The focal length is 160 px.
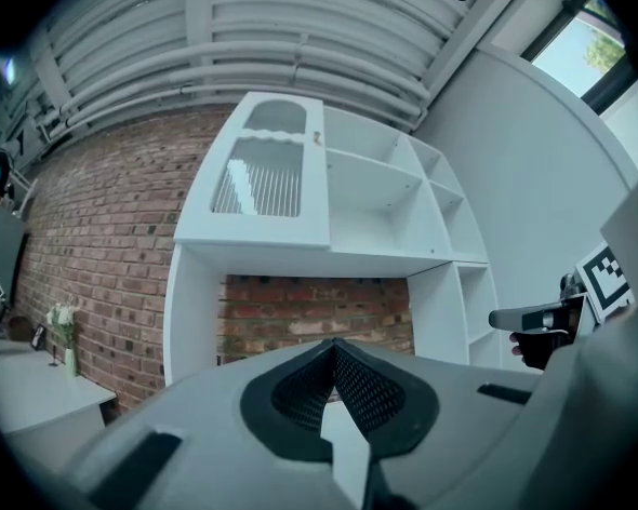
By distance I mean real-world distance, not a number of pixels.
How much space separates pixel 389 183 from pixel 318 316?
1.809 ft

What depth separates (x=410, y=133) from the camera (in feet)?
4.125

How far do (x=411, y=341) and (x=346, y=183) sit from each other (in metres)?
0.711

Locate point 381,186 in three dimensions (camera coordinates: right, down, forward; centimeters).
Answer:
(23.0, -25.8, 56.1)

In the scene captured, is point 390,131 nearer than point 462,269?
No

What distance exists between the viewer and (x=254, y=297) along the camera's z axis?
53.8 cm

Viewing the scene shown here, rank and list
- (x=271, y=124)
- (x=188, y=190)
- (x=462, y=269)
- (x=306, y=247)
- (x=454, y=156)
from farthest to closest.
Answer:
(x=454, y=156) > (x=188, y=190) > (x=462, y=269) > (x=271, y=124) > (x=306, y=247)

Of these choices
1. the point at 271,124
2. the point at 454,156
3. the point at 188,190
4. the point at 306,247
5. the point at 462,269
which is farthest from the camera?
the point at 454,156

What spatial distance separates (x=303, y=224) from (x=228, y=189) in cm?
17.6

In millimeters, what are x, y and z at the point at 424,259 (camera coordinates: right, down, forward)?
(284, 12, 393)

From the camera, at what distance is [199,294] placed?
32.7 cm

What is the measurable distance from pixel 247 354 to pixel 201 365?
7.60 inches

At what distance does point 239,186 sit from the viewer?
0.313 meters

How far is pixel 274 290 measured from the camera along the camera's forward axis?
1.842 feet

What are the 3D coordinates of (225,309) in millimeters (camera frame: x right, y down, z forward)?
(-320, 184, 502)

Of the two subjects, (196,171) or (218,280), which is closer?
(218,280)

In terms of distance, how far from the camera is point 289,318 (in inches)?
21.31

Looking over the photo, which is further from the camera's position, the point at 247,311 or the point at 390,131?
the point at 390,131

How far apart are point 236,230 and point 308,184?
0.590 ft

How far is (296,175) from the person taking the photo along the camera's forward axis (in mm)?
351

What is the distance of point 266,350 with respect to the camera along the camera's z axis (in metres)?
0.489

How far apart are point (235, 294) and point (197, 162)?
0.698 m

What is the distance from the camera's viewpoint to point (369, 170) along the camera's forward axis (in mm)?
493
